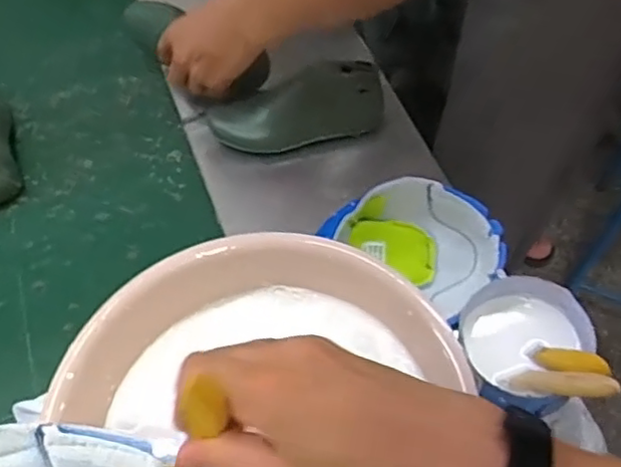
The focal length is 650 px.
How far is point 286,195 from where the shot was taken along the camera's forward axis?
2.727 ft

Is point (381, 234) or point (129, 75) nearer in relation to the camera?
point (381, 234)

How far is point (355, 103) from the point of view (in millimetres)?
719

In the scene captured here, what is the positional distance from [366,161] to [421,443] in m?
0.546

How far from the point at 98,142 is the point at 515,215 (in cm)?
55.3

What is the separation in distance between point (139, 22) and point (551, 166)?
53.5 centimetres

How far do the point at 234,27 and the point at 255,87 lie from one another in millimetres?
130

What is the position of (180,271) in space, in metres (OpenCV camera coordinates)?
(-0.104, 0.031, 0.520)

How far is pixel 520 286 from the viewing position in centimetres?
51.4

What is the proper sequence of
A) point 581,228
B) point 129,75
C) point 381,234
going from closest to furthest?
point 381,234 → point 129,75 → point 581,228

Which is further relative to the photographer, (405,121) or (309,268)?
(405,121)

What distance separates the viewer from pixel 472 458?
266 mm

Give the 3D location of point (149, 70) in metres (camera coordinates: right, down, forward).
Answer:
(-0.208, -0.209, 0.882)

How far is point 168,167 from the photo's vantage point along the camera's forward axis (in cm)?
79.2

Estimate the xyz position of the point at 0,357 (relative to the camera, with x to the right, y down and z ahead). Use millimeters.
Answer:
(-324, 130, 680)

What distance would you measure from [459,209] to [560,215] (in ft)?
3.646

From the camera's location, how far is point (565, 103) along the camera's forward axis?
73.9 cm

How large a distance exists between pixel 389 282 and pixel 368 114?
303 millimetres

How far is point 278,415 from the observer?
27.5cm

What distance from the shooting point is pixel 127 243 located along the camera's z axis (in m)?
0.743

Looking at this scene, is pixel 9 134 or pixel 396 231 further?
pixel 9 134

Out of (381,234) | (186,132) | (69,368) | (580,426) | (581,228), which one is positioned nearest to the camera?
(69,368)

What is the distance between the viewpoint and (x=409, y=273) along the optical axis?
0.621m
